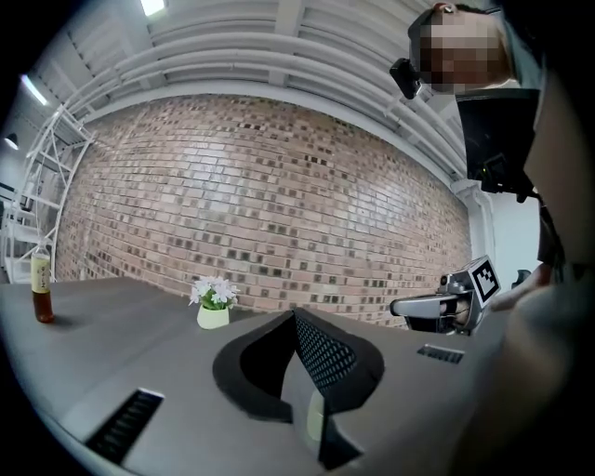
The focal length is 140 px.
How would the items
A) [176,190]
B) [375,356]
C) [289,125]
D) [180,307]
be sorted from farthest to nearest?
[289,125] > [176,190] > [180,307] > [375,356]

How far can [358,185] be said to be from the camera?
947mm

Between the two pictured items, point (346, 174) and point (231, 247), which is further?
point (346, 174)

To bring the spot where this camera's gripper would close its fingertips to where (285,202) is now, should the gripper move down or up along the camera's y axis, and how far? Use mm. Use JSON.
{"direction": "up", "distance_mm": 255}

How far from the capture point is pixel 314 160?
2.940 feet

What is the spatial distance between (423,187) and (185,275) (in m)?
2.19

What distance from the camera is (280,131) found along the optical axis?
0.88 metres

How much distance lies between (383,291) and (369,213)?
0.57m

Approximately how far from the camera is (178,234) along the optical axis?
65.2cm

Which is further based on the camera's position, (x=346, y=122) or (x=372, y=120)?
(x=372, y=120)

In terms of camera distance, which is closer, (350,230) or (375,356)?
(375,356)

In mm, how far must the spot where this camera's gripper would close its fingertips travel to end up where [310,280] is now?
701

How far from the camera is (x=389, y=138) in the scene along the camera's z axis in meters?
1.15

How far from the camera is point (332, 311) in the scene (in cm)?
78.0

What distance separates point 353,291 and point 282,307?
459mm

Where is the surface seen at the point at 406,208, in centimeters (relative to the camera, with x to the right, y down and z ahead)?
(97.5, -24.5, 104.4)

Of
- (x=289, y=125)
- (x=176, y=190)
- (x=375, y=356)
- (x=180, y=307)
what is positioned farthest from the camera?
(x=289, y=125)

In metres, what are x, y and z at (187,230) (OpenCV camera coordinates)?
(-0.609, -0.035, 0.667)

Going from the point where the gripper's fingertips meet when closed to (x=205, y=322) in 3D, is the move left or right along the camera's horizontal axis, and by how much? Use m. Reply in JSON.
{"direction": "left", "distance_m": 0.340}

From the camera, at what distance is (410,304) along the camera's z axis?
14.4cm

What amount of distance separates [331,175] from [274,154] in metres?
0.41

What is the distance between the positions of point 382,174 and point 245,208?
3.668 ft

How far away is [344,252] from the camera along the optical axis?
84.8cm

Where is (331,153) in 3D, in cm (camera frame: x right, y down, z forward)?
(25.8, -61.3, 93.7)

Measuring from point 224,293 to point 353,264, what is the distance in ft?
2.44

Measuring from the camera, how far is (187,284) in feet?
2.06

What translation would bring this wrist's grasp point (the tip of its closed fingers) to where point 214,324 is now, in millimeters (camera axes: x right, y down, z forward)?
(-314, 277, 316)
